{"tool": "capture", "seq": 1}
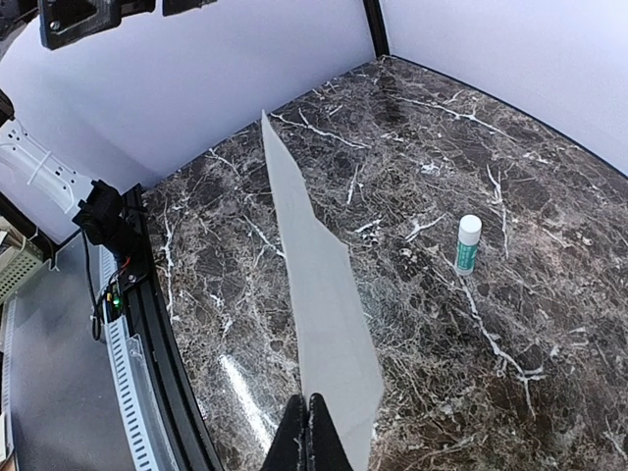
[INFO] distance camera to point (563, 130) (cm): 46.7
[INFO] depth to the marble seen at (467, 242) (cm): 32.2
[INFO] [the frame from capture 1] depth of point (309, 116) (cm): 68.0
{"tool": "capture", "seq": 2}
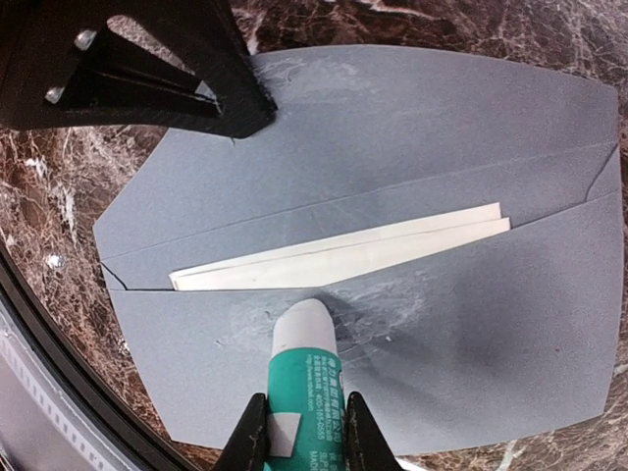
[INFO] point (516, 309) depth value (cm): 9.9
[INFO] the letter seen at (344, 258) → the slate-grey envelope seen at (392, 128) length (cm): 4.6
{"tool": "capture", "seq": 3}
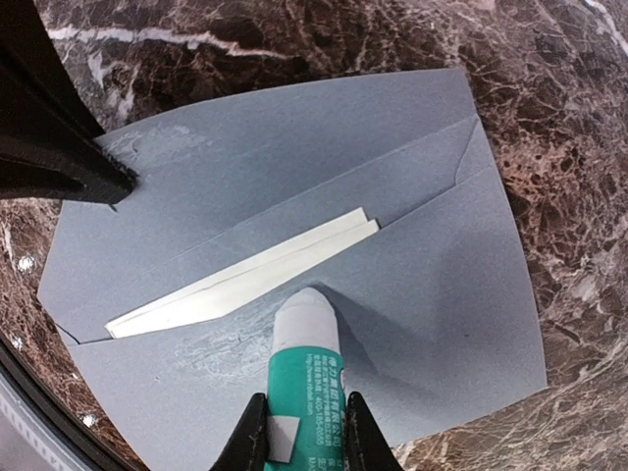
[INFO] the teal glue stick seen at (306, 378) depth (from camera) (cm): 8.3
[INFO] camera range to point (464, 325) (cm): 10.5
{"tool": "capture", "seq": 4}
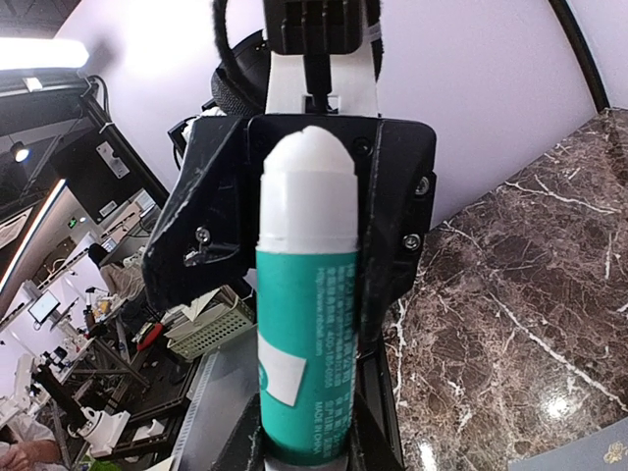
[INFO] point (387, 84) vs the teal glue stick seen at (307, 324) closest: teal glue stick seen at (307, 324)
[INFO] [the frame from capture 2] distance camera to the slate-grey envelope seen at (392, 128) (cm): 10.0
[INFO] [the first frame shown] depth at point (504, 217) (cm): 40.1
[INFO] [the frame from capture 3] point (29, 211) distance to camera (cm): 13.9
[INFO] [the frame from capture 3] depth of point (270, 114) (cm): 10.2
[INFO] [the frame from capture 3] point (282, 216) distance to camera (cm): 10.9
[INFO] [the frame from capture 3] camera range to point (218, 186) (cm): 11.0
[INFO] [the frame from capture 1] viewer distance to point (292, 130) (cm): 66.1
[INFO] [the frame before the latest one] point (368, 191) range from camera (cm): 10.2
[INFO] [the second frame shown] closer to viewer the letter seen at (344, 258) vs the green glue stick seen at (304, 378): green glue stick
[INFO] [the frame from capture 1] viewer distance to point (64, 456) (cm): 35.6
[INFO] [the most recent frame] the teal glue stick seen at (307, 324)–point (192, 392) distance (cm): 81.9
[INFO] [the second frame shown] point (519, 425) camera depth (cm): 10.5
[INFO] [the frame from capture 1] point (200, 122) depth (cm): 71.8
